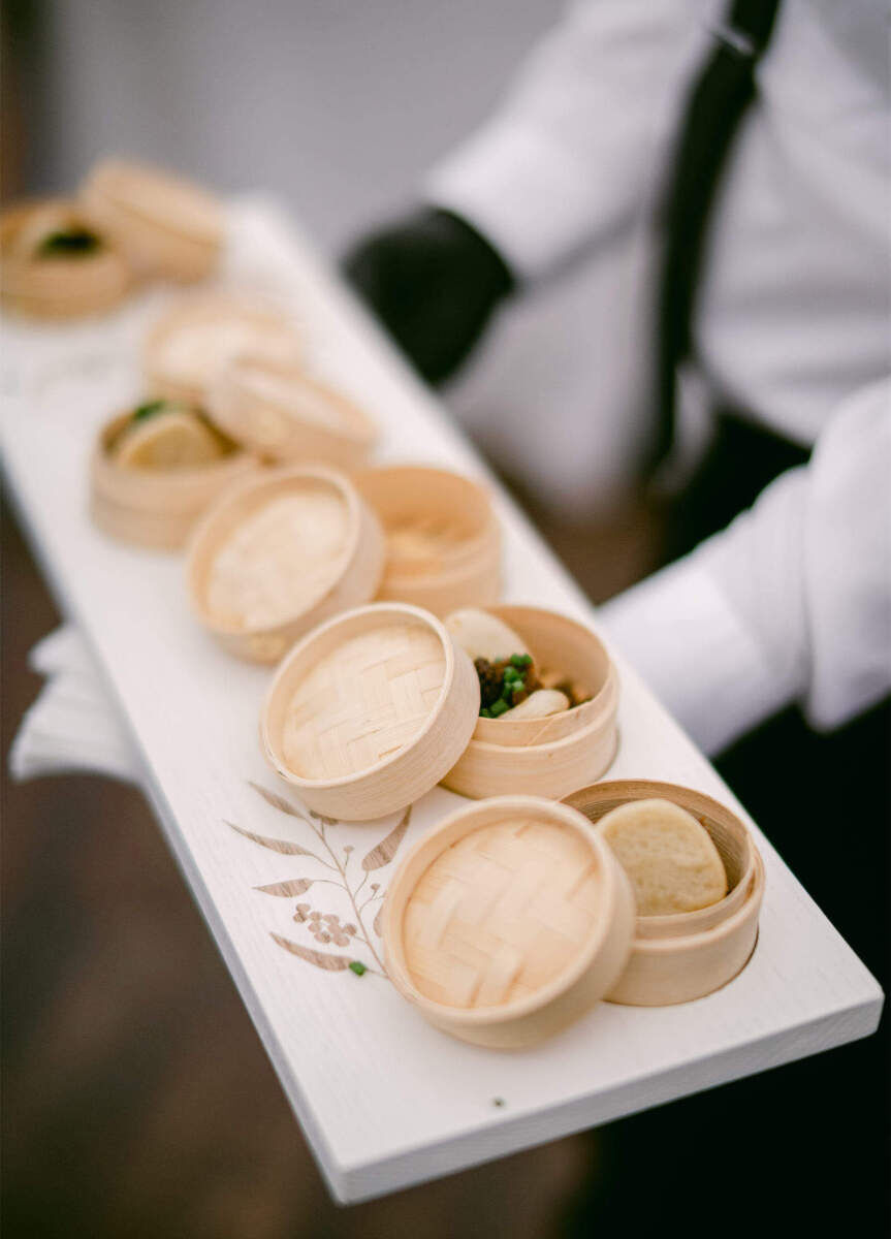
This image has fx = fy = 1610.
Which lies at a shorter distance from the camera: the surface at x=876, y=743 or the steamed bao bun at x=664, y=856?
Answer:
the steamed bao bun at x=664, y=856
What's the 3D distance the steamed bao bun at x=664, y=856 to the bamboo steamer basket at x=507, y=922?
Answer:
approx. 6.4 centimetres
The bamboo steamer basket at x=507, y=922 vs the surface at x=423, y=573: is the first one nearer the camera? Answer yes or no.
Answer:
yes
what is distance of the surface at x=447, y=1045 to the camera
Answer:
approx. 54.4 centimetres
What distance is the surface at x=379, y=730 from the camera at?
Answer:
approx. 59.3 centimetres
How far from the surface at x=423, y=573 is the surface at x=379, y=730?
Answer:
approx. 11.5 centimetres
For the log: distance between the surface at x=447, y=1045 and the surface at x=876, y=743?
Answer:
approx. 31.6 centimetres
